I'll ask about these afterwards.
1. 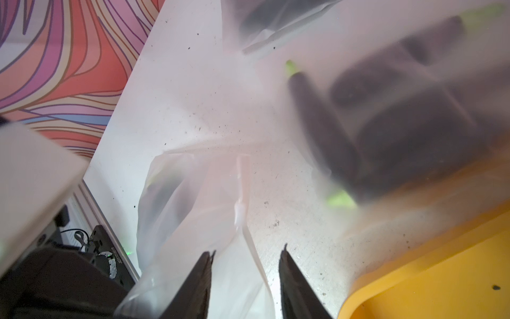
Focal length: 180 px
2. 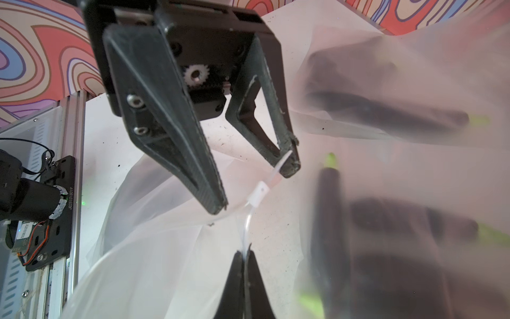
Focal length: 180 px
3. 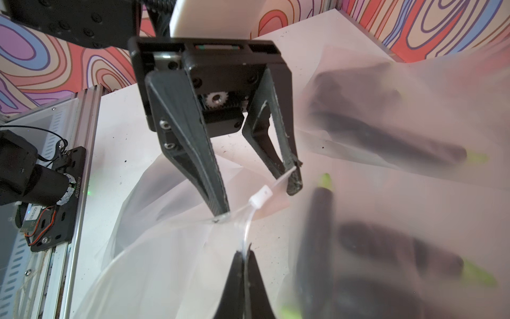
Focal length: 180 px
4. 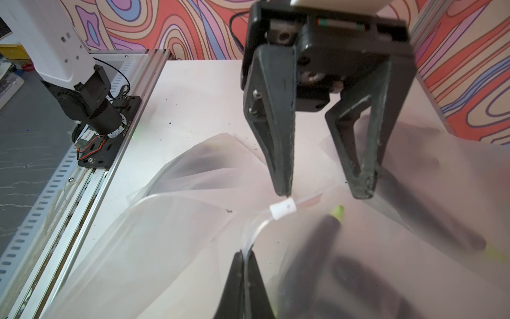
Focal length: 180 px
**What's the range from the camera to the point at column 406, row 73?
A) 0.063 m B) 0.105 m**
B

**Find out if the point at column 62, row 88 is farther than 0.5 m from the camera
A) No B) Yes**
A

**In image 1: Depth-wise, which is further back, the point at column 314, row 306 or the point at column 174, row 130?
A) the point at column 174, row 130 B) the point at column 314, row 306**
A

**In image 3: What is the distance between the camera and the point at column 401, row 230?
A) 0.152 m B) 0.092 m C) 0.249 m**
C

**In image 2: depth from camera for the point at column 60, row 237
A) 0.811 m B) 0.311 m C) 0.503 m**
B

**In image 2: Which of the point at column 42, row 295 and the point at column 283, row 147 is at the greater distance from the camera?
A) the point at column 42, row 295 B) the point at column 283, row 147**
A

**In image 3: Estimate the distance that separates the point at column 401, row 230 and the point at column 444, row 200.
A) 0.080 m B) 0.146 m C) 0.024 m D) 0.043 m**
A

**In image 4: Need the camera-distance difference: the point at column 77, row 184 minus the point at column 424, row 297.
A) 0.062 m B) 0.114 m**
B

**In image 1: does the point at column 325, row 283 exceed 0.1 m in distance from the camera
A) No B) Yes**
B

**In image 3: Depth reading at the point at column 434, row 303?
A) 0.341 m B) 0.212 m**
B

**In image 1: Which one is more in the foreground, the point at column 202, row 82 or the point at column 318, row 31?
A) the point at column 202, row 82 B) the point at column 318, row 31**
B

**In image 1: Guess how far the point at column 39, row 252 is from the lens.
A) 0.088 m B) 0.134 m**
A

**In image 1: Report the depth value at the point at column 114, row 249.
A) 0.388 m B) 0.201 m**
A

